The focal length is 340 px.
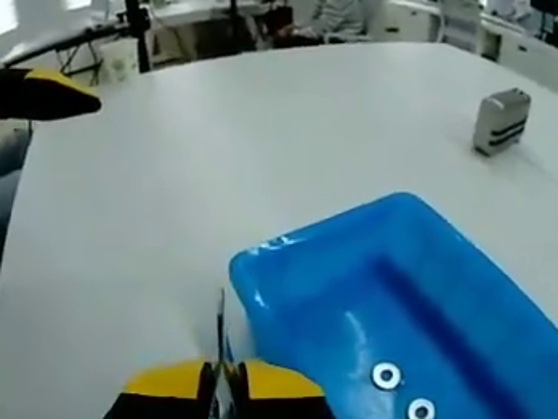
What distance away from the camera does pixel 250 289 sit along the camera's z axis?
0.142m

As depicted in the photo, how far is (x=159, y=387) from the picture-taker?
77 mm

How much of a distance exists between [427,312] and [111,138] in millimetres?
378

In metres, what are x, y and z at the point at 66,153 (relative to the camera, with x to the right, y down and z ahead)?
(-0.252, -0.067, 0.344)

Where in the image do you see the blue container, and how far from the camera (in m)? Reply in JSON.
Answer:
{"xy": [313, 244], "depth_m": 0.173}

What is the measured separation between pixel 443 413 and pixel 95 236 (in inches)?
10.39

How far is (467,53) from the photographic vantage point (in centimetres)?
86.4

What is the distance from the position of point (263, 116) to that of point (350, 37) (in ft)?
5.969

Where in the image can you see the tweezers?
(222,342)

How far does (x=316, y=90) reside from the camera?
48.9 centimetres

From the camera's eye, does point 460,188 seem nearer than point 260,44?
Yes

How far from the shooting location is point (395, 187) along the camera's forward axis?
0.965 feet

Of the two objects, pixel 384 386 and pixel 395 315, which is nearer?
pixel 384 386

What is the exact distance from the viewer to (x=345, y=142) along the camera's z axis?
35.9cm

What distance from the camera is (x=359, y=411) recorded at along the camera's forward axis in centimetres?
14.2

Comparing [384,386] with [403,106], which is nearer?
[384,386]

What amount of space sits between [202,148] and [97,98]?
0.629 feet

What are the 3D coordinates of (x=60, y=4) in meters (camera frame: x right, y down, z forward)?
(-2.437, -2.426, 2.790)

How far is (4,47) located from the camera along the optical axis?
2689 millimetres
